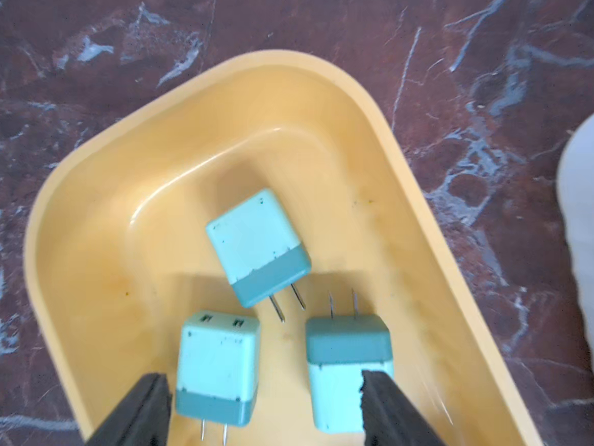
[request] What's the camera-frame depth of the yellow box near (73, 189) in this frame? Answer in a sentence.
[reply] The range from the camera to the yellow box near (73, 189) is 14.5 centimeters.
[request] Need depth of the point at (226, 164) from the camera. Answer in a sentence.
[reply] The distance from the camera to the point at (226, 164) is 19.4 centimeters.
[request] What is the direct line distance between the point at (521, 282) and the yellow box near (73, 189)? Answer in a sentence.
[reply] A straight line from the point at (521, 282) to the yellow box near (73, 189) would be 23.0 centimeters long.
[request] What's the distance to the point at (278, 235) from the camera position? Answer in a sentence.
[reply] The camera's distance to the point at (278, 235) comes out to 17.1 centimeters.
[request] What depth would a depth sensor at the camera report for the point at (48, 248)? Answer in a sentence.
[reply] From the viewpoint of this photo, the point at (48, 248) is 14.6 centimeters away.
